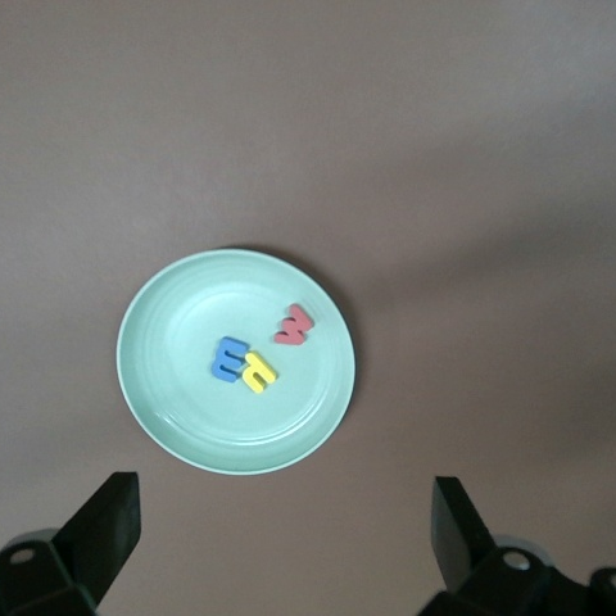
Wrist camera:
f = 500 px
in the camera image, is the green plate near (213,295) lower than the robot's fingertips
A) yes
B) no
B
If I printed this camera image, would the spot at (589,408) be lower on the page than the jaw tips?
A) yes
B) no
B
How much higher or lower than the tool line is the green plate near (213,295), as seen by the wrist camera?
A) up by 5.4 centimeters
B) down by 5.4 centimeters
A
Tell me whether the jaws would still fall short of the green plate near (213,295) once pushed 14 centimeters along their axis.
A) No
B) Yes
B
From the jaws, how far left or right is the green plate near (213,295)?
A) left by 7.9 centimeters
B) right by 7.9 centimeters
A
